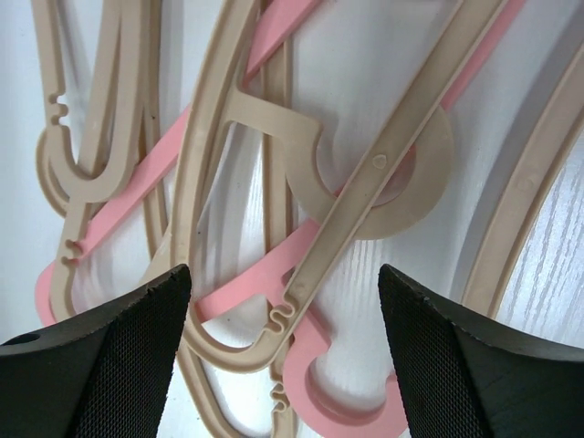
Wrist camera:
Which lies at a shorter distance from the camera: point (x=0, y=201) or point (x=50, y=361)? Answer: Point (x=50, y=361)
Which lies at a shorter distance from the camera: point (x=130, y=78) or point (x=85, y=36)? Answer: Point (x=130, y=78)
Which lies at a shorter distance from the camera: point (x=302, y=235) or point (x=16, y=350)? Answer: Point (x=16, y=350)
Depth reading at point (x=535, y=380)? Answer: Approx. 0.055 m
